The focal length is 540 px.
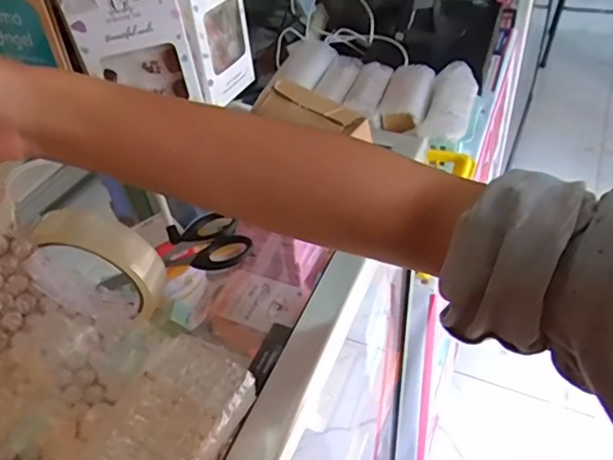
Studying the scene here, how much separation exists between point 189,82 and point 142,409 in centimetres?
22.4

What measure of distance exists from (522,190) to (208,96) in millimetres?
244

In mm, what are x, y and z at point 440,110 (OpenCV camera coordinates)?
(192, -171, 769)

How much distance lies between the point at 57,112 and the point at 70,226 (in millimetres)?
100

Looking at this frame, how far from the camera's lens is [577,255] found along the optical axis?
0.791 feet

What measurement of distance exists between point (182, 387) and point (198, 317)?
36.0cm

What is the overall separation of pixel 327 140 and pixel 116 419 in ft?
0.584

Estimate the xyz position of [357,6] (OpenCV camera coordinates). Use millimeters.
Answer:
(107, -466, 1123)

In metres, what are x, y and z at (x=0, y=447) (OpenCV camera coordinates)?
(-0.167, 0.119, 0.298)

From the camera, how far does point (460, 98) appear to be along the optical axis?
78.7 cm

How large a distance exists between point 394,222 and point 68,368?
205 mm

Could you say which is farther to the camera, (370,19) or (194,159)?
(370,19)

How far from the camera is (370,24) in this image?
1.121m

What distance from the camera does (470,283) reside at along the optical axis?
0.880 feet

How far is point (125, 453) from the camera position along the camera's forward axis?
26.6cm

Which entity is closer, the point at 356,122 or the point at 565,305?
the point at 565,305

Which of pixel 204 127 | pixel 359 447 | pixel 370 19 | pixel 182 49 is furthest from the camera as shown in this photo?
pixel 359 447

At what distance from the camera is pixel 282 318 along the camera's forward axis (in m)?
0.612

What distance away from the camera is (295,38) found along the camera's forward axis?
1.121 meters

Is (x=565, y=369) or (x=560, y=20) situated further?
(x=560, y=20)

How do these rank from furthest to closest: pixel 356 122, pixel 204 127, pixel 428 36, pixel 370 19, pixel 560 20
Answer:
1. pixel 560 20
2. pixel 370 19
3. pixel 428 36
4. pixel 356 122
5. pixel 204 127

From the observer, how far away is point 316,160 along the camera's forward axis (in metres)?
0.278

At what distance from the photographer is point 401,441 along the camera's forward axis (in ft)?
3.637
